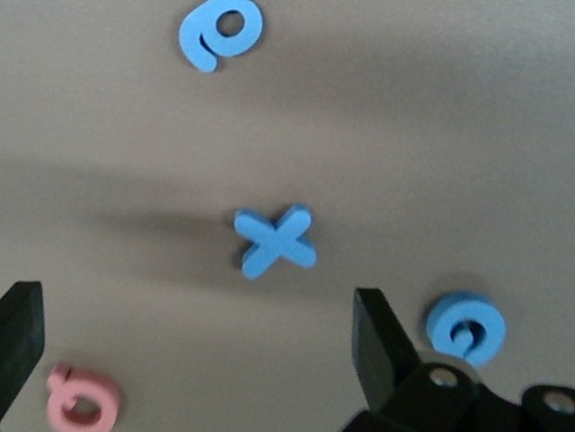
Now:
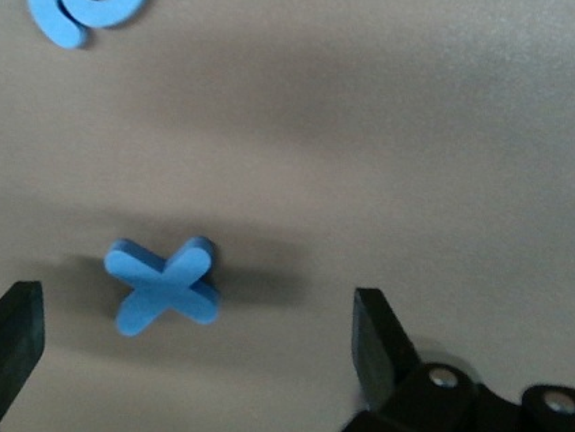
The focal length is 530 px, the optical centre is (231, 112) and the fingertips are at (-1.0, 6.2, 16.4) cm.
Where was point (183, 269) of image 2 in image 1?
[290, 227]
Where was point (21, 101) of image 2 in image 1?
[171, 111]
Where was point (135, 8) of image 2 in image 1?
[254, 42]
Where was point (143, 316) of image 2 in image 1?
[261, 264]
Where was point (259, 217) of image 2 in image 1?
[345, 185]
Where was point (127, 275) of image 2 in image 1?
[250, 234]
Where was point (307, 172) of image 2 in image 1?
[378, 151]
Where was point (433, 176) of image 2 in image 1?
[469, 150]
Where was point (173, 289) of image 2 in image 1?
[284, 242]
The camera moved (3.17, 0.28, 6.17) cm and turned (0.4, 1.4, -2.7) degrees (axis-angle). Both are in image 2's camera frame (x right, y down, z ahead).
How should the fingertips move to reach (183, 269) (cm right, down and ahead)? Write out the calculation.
Match in image 1: (290, 227)
Lens distortion: small
Corrected for the turn = (290, 227) rotated by (-0.4, -1.4, 2.7) degrees = (271, 233)
Shift in x = 271 - 183 = 88 px
Pixels from centre = 271 - 231 = 40 px
Depth = (focal length × move right - pixels from centre × move ahead) / shift = (530 × 3.17 - 40 × 6.17) / 88 = (1680.1 - 246.8) / 88 = 1433.3 / 88 = 16.3 cm
Right of the camera = (x - centre x) × depth / focal length = (183 - 231) × 16.3 / 530 = -1.5 cm
Down from the camera = (y - centre y) × depth / focal length = (269 - 112) × 16.3 / 530 = 4.8 cm
Offset = (right, down, depth) - fingertips = (-1.5, 4.8, 16.3) - (-1.0, 6.2, 16.4) = (-0.5, -1.4, -0.1) cm
Would closing now pinch that exact spot? maybe
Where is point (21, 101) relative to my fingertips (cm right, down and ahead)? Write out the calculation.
Match in image 1: (171, 111)
Lens distortion: small
Corrected for the turn = (171, 111) rotated by (-0.4, -1.4, 2.7) degrees = (158, 112)
Shift in x = 158 - 21 = 137 px
Pixels from centre = 158 - 231 = -73 px
Depth = (focal length × move right - pixels from centre × move ahead) / shift = (530 × 3.17 - (-73) × 6.17) / 137 = (1680.1 - (-450.41)) / 137 = 2130.51 / 137 = 15.6 cm
Right of the camera = (x - centre x) × depth / focal length = (21 - 231) × 15.6 / 530 = -6.2 cm
Down from the camera = (y - centre y) × depth / focal length = (101 - 112) × 15.6 / 530 = -0.3 cm
Offset = (right, down, depth) - fingertips = (-6.2, -0.3, 15.6) - (-1.0, 6.2, 16.4) = (-5.2, -6.5, -0.8) cm
Would closing now pinch that exact spot? no
